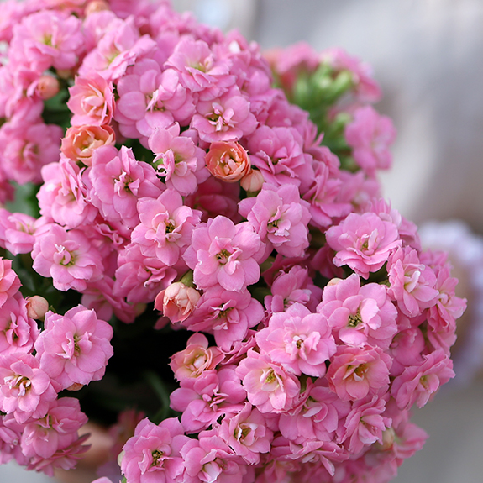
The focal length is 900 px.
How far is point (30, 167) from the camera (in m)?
0.288
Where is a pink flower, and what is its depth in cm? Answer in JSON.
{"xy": [74, 347], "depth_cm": 25.0}
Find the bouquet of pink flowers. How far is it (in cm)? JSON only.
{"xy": [159, 265], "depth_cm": 25.3}
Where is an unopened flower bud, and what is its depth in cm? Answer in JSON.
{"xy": [86, 142], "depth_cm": 26.1}
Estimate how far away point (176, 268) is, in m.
0.258
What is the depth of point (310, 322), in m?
0.242
